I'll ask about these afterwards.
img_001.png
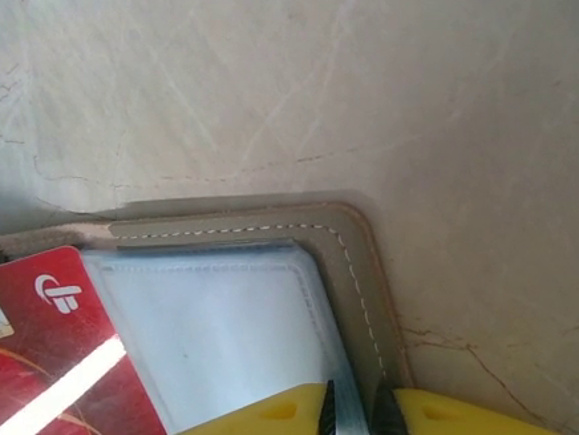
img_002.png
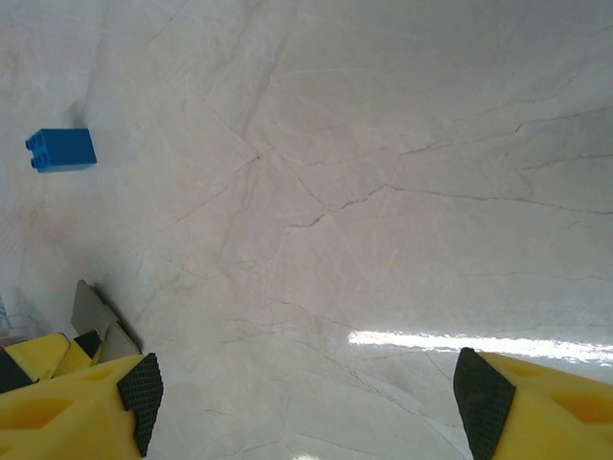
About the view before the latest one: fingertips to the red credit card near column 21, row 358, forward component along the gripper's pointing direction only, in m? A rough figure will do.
around 0.03 m
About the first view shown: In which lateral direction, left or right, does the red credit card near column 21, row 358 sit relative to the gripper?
left
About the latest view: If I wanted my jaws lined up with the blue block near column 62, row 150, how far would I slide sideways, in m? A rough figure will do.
left by 0.21 m
